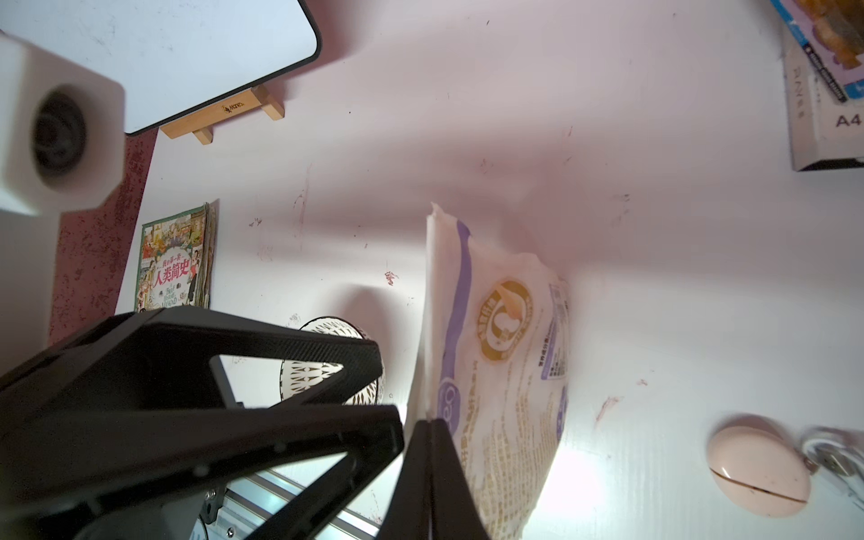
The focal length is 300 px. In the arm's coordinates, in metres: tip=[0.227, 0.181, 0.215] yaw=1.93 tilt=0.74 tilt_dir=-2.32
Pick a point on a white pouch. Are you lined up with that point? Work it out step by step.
White pouch: at (496, 325)
Going straight down, the gripper lands at: (513, 363)
Gap right in the image: about 0.015 m (measured parallel to the ground, though from here the point appears left of the landing spot)
Gap up in the image: about 0.033 m
Image right, in the arm's axes = (cos(yaw), sin(yaw)) = (cos(1.93), sin(1.93)) = (-0.352, 0.936)
Image up, in the arm's axes = (-sin(yaw), cos(yaw)) = (-0.936, -0.352)
Move = gap right * image right + gap up * image up = 0.015 * (-0.352, 0.936) + 0.033 * (-0.936, -0.352) = (-0.036, 0.002) m
New position = tip + move = (0.227, 0.181) + (-0.036, 0.002) = (0.191, 0.183) m
Length of the move = sqrt((-0.036)^2 + 0.002^2) = 0.036 m
Lined up (within 0.02 m)? 0.036 >= 0.02, so no
